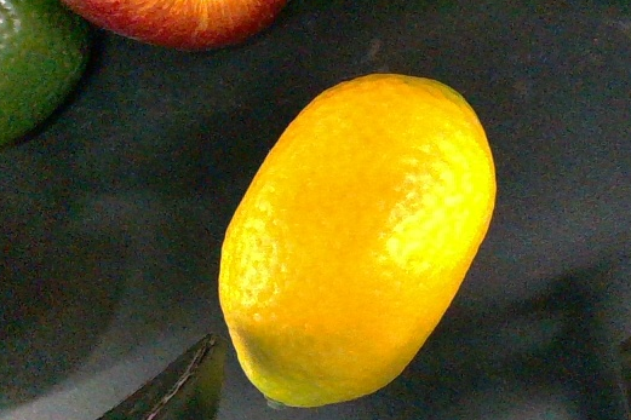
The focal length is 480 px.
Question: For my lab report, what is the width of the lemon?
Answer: My estimate is 0.050 metres.

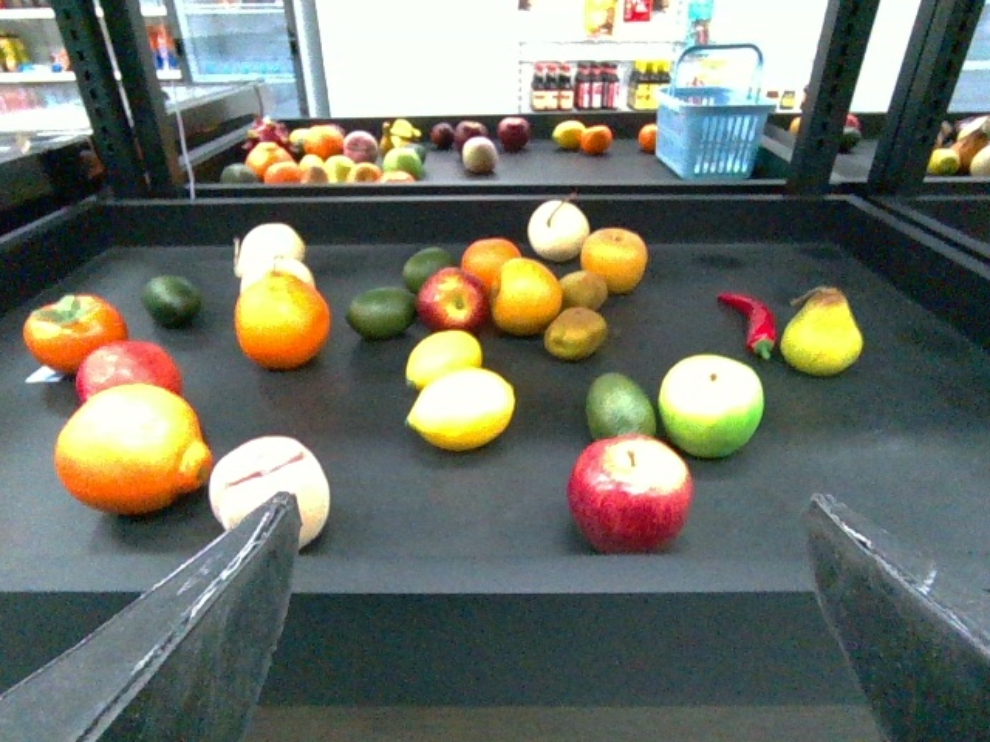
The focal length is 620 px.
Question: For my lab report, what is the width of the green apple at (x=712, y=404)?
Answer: My estimate is 0.086 metres.

